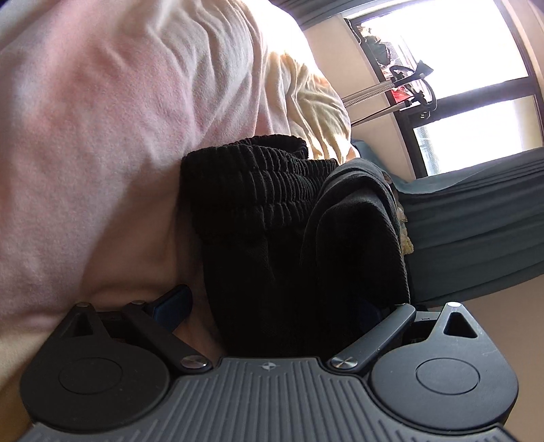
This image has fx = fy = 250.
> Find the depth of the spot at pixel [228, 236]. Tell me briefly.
Approximately 131 millimeters.
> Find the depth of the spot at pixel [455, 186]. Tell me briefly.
Approximately 1342 millimeters.
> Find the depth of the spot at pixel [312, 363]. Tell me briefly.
Approximately 60 millimeters.
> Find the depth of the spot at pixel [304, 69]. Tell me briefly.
Approximately 392 millimeters.
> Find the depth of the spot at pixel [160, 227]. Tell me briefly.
Approximately 122 millimeters.
